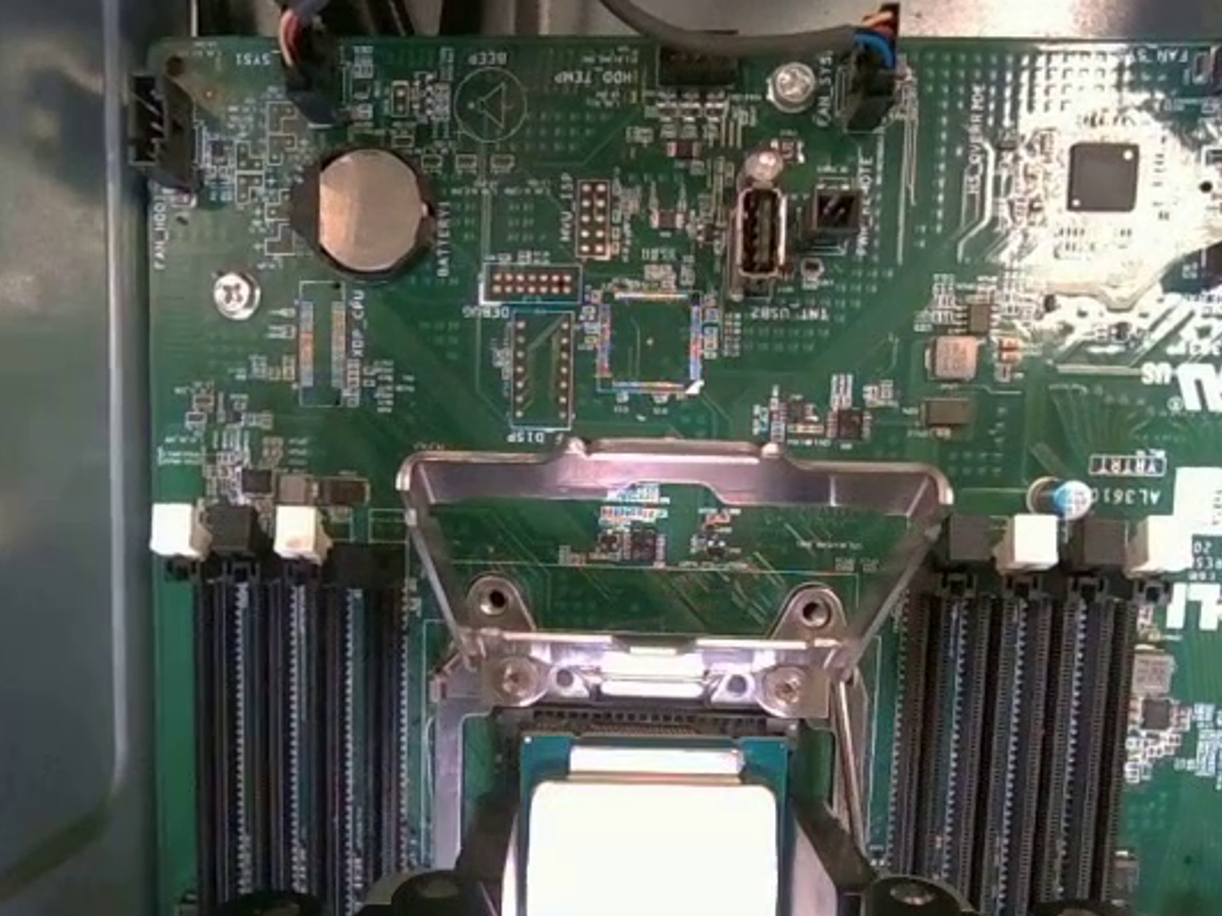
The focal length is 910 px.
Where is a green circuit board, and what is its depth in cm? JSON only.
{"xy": [1018, 321], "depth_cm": 15.1}
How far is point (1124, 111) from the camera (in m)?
0.146
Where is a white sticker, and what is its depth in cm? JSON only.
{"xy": [1211, 495], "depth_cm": 15.1}
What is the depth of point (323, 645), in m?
0.159
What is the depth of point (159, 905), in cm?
16.9
